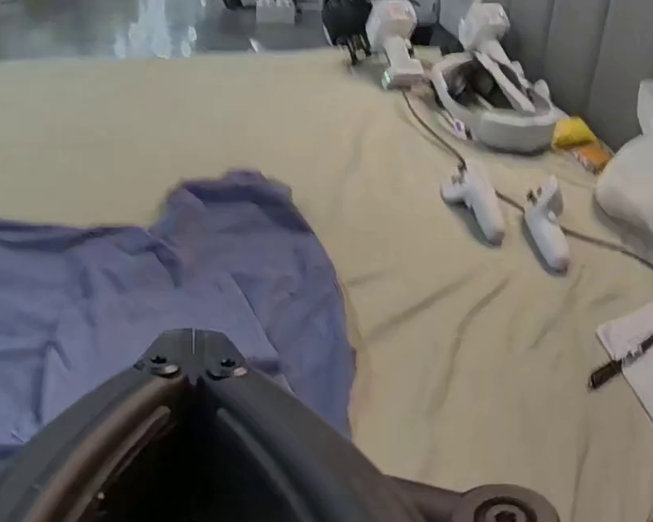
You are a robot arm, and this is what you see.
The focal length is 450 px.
Q1. When you look at this picture and think about how far things are from the camera, which would you say is nearer, pixel [278, 112] or pixel [272, 149]? Answer in JSON.
A1. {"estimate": "pixel [272, 149]"}

Q2. If I'm looking through this camera, how far away is pixel [66, 65]? Answer in m. No need to be exact. Answer in JSON.
A2. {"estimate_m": 0.88}

Q3. Note to self: check how much farther pixel [36, 65] is from the camera than pixel [110, 320]. Answer in m. No need to be exact. Answer in JSON.
A3. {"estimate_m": 0.49}

